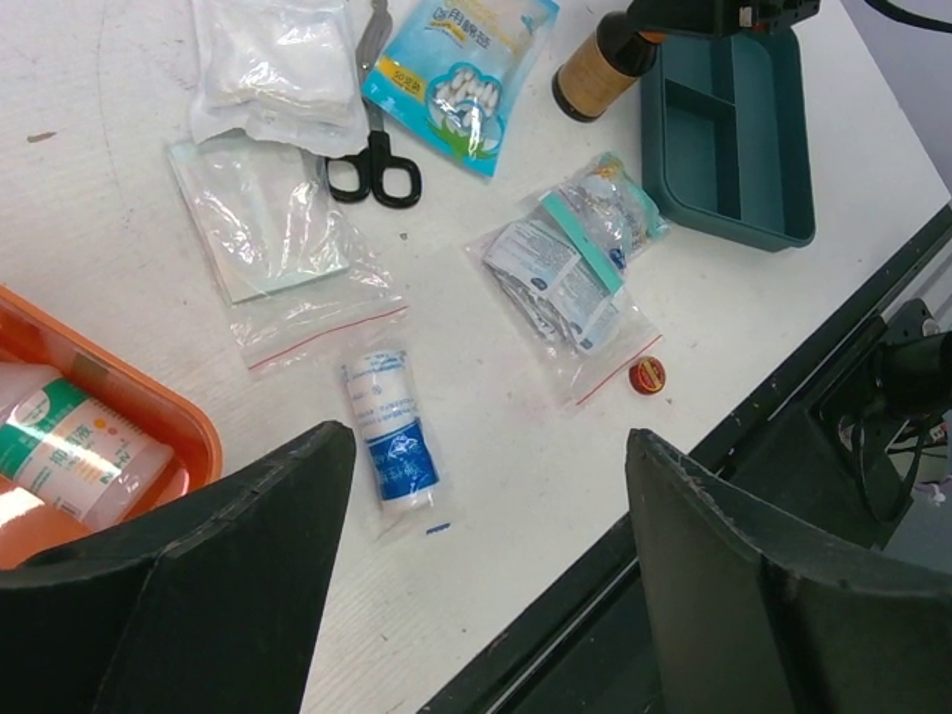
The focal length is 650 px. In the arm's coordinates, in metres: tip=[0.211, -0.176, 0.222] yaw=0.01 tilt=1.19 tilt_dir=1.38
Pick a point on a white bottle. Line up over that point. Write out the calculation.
White bottle: pixel (31, 427)
Spot straight below the gripper: (314, 489)
Error right in the picture ≈ -0.118 m
Error up in the picture ≈ 0.016 m
Picture right, in the arm's axes = (cos(yaw), sin(yaw)) = (cos(0.01), sin(0.01)) = (1.000, 0.010)
Picture up, in the arm's axes = (-sin(yaw), cos(yaw)) = (-0.010, 1.000)
Move = error right × picture right + error up × picture up = -0.118 × (1.000, 0.010) + 0.016 × (-0.010, 1.000) = (-0.118, 0.015) m
Goal = tip + move = (0.211, -0.176) + (-0.118, 0.015) = (0.093, -0.161) m
Length of the move = √((-0.118)² + 0.015²) = 0.119 m
Lined up already (within 0.02 m)? 0.119 ≥ 0.02, so no
